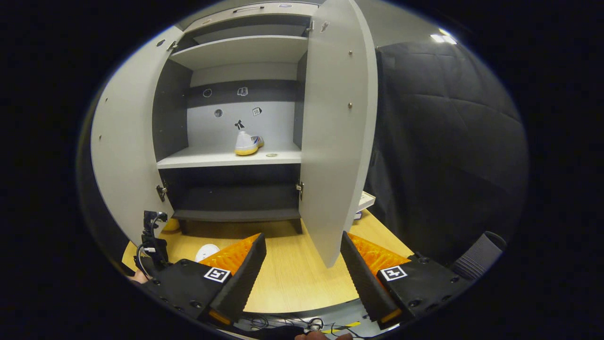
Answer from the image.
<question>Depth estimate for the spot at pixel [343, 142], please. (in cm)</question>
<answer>18.9 cm</answer>
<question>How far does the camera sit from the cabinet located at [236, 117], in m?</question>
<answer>0.555 m</answer>
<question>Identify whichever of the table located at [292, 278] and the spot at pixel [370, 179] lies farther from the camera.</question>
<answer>the spot at pixel [370, 179]</answer>
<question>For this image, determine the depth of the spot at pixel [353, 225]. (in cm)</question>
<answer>59.6 cm</answer>
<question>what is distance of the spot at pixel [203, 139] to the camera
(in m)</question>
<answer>0.548 m</answer>
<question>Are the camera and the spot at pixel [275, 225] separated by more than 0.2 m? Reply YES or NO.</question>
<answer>YES</answer>
